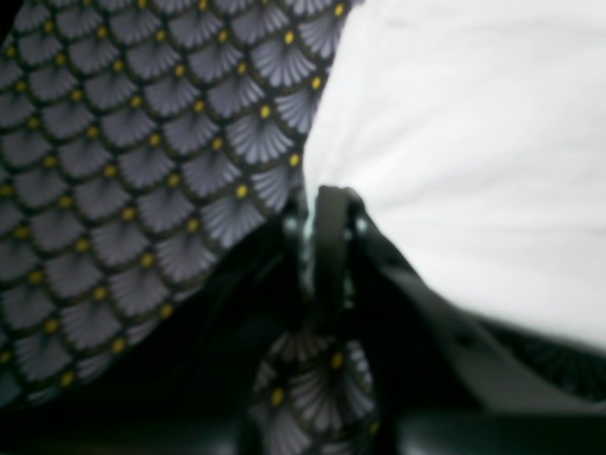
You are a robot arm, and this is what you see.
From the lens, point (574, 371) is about 10.9 cm away.
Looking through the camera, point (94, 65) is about 20.4 cm away.
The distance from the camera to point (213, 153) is 16.7 cm.
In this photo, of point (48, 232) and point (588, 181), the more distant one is point (48, 232).
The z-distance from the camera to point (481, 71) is 13.7 cm.
